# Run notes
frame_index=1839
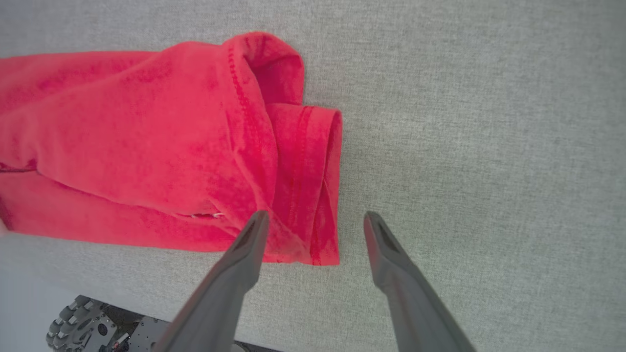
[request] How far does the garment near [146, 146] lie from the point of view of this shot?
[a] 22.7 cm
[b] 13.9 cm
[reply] b
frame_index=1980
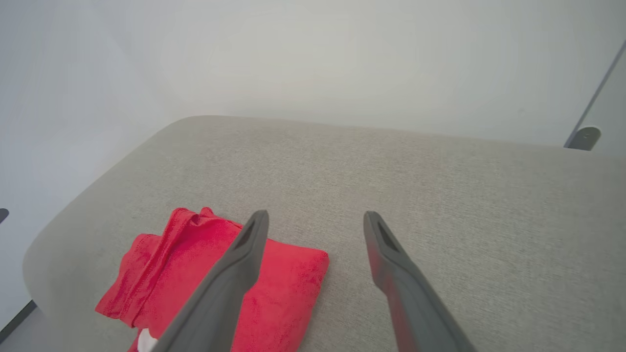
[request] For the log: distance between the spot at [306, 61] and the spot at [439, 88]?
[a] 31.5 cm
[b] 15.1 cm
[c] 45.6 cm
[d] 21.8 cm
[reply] a
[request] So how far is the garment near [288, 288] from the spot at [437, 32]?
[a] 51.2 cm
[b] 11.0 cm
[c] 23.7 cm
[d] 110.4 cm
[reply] a
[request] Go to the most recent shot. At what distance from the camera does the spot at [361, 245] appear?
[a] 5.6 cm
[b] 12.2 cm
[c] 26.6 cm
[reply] c
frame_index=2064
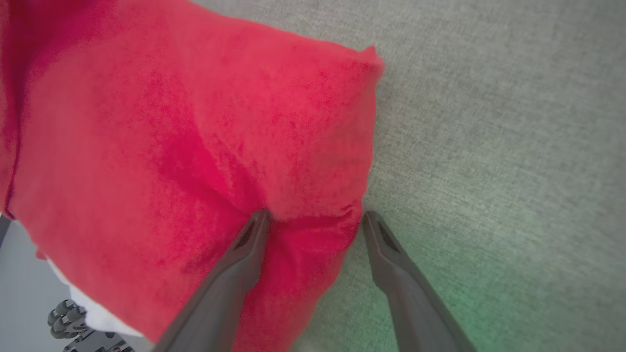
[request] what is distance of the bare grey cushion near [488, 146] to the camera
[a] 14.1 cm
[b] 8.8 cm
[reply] b
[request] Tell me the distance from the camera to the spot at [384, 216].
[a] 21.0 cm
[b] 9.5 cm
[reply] b
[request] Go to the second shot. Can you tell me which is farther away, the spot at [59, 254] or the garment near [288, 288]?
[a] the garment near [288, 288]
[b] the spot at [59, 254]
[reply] b
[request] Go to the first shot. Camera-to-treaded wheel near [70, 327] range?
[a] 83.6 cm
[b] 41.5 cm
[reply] b
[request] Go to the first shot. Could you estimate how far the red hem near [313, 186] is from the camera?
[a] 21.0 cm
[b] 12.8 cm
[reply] b
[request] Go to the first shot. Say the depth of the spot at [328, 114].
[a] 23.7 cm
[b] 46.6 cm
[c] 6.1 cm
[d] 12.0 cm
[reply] d
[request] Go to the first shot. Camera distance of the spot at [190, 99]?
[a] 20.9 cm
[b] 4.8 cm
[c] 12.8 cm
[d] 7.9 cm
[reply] c
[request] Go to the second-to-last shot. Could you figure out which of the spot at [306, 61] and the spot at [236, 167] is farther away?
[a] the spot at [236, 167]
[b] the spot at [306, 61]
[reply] b
